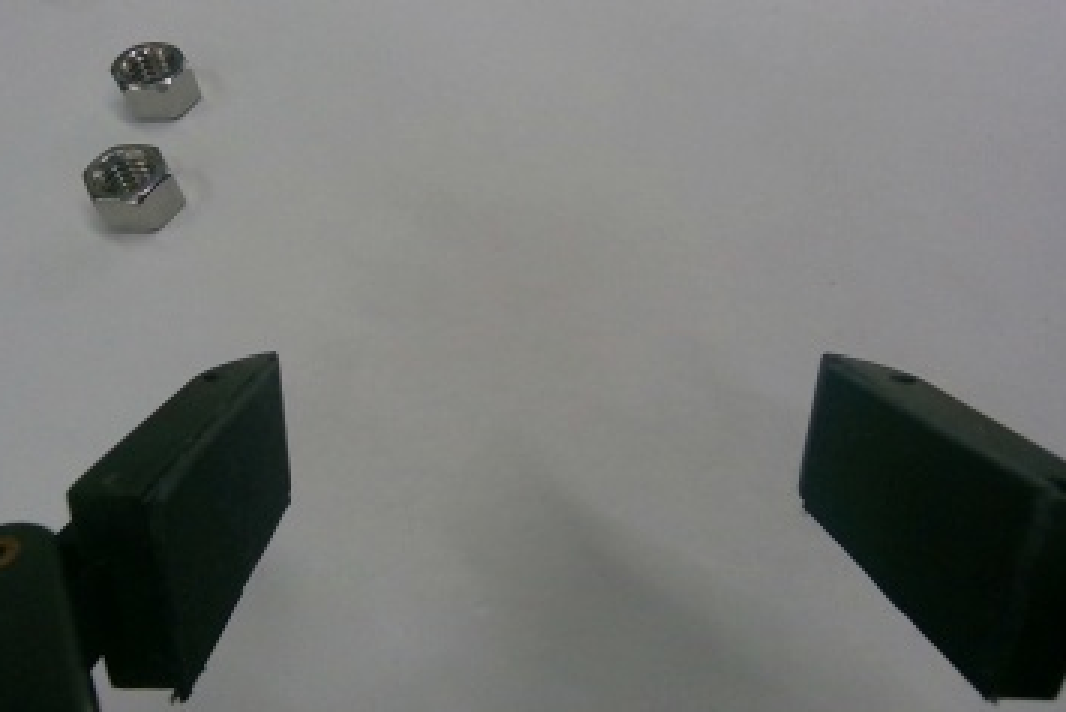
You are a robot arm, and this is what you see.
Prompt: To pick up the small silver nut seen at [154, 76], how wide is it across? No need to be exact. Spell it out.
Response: two centimetres

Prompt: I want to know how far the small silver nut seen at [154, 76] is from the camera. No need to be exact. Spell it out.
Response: nineteen centimetres

